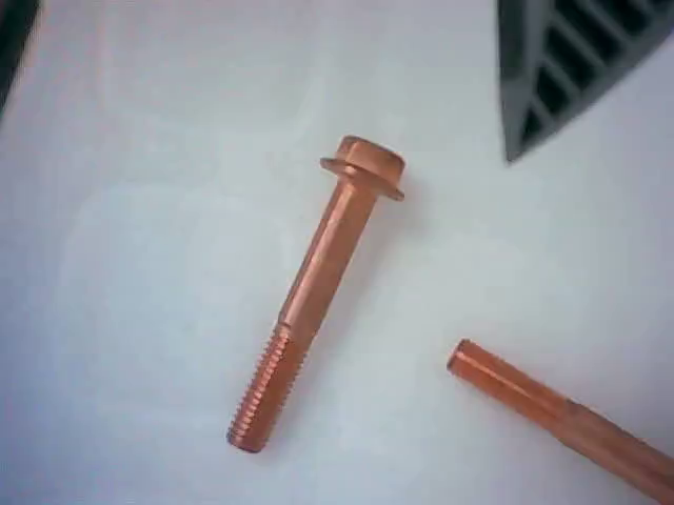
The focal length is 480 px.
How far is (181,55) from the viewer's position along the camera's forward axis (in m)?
0.174

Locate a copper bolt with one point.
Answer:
(316, 305)
